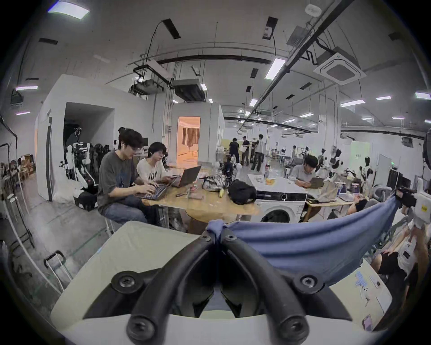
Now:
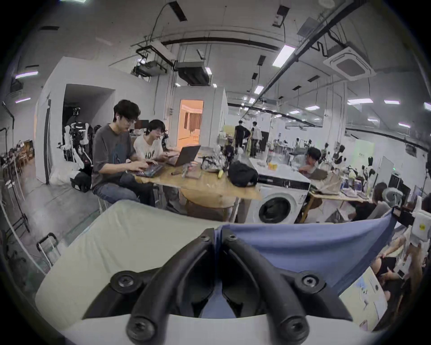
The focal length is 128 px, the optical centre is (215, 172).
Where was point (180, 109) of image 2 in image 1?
[178, 126]
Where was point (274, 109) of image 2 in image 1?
[269, 119]
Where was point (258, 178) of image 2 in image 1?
[257, 195]
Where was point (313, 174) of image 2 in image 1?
[311, 183]
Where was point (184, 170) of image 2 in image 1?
[188, 191]
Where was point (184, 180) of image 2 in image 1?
[187, 201]
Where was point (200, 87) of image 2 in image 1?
[196, 104]
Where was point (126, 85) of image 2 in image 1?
[125, 104]
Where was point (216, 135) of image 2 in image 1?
[214, 150]
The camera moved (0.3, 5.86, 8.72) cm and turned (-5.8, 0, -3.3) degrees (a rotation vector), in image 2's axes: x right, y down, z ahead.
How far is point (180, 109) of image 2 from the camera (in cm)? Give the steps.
Same point in image 1: (178, 126)
Lens distortion: too large to triangulate
Estimated depth ~ 542.3 cm
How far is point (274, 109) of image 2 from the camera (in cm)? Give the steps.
Same point in image 1: (269, 119)
Lens distortion: too large to triangulate
Estimated depth ~ 700.2 cm
